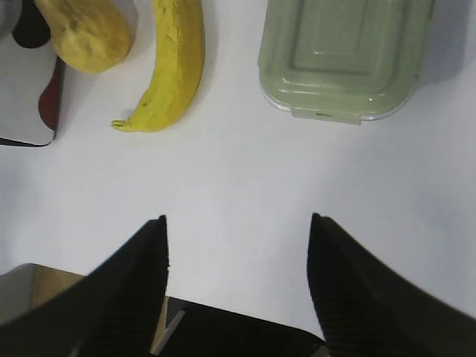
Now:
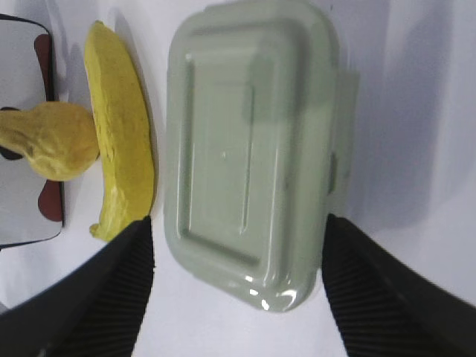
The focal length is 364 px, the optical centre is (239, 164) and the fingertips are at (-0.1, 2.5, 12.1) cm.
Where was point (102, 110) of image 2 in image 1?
out of view
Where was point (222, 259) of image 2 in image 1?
[330, 80]
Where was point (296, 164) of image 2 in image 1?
out of view
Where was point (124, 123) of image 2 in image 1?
[186, 10]
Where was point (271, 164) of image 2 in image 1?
out of view
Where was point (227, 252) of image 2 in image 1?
[337, 73]
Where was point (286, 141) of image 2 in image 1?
out of view
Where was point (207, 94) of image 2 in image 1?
out of view
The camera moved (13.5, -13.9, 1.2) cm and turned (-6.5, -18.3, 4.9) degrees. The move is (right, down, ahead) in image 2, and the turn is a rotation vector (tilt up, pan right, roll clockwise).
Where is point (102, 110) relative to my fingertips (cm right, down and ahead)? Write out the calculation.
In image 1: out of view, so can't triangulate
Depth ≈ 29.3 cm
Right of the camera = (x - centre x) * depth / focal length = (102 - 239) * 29.3 / 364 = -11.0 cm
Down from the camera = (y - centre y) * depth / focal length = (110 - 164) * 29.3 / 364 = -4.3 cm
From the fingertips = (right, down, depth) - fingertips = (-11.0, -4.3, 29.3) - (-0.1, 2.5, 12.1) = (-10.9, -6.8, 17.2) cm
Between the fingers? no
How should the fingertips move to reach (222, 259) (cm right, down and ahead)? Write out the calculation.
In image 1: (330, 80)
Lens distortion: small
Corrected for the turn = (330, 80) rotated by (6.5, 18.3, -4.9) degrees = (465, 4)
Disparity in y = 4 - 259 = -255 px
Pixels from centre = 4 - 164 = -160 px
Depth = (focal length * move down - pixels from centre * move ahead) / disparity = (364 * (-13.9) - (-160) * 1.2) / (-255) = (-5059.6 - (-192)) / (-255) = -4867.6 / (-255) = 19.1 cm
Right of the camera = (x - centre x) * depth / focal length = (222 - 239) * 19.1 / 364 = -0.9 cm
Down from the camera = (y - centre y) * depth / focal length = (259 - 164) * 19.1 / 364 = 5.0 cm
From the fingertips = (right, down, depth) - fingertips = (-0.9, 5.0, 19.1) - (-0.1, 2.5, 12.1) = (-0.8, 2.5, 7.0) cm
Between the fingers? no
